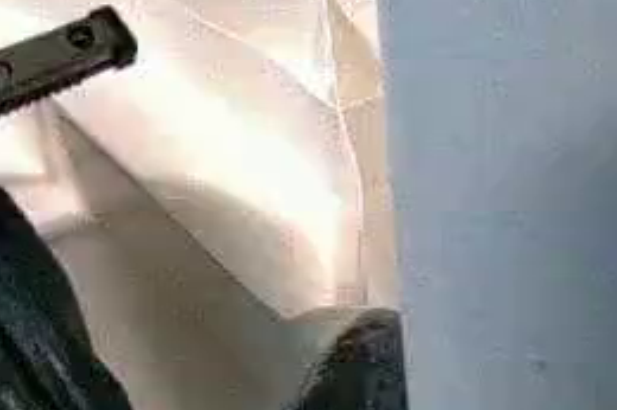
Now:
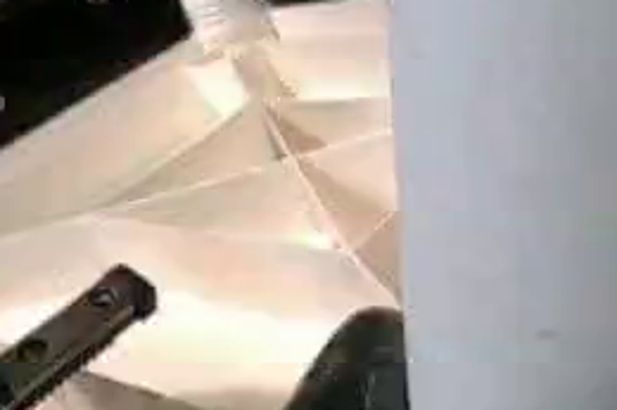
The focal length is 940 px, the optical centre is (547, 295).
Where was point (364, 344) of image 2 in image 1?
on the gripper
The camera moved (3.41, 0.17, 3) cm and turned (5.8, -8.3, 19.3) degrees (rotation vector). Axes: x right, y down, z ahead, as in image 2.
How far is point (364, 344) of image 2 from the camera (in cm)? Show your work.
Match in image 1: it moves with the camera, so can't triangulate
Depth ≈ 9.0 cm
